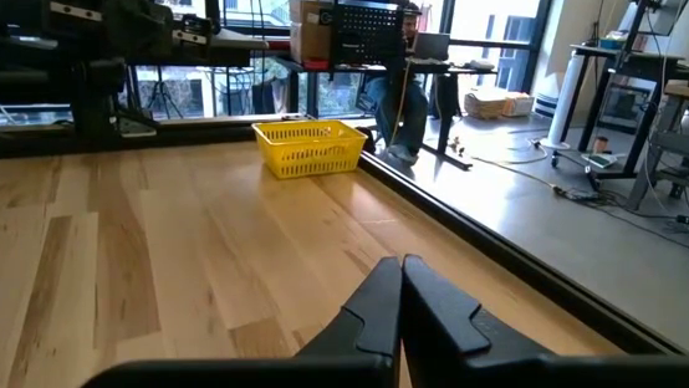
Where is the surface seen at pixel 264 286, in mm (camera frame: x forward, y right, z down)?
(363, -71, 83)

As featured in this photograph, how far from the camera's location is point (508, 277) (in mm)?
395

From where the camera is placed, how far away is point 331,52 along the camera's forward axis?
2368mm

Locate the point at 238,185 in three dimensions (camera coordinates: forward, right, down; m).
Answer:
(0.562, -0.145, -0.011)

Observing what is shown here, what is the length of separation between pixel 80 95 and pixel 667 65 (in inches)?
129.52

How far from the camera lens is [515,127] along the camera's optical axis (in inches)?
178.24

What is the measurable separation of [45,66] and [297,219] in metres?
0.450

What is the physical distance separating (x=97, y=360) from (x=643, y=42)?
3.482 m

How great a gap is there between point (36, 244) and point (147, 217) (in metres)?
0.102

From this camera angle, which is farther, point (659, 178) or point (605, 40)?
point (605, 40)

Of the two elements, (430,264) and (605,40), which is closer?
(430,264)

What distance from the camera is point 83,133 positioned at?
2.089 ft

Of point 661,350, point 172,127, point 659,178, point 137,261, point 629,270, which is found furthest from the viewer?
point 659,178

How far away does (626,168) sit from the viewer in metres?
2.986

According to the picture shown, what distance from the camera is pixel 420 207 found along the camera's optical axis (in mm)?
527

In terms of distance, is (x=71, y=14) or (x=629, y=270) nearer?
(x=71, y=14)

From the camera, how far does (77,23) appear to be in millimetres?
472

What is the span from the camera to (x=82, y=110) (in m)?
0.621

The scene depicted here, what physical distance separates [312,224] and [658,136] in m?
3.016

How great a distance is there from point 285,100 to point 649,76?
2.551m

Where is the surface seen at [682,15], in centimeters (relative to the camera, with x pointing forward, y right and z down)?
(255.8, 223.3, -118.1)

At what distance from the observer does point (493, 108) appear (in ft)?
15.366

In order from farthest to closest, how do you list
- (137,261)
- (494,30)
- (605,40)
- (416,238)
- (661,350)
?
1. (494,30)
2. (605,40)
3. (416,238)
4. (137,261)
5. (661,350)
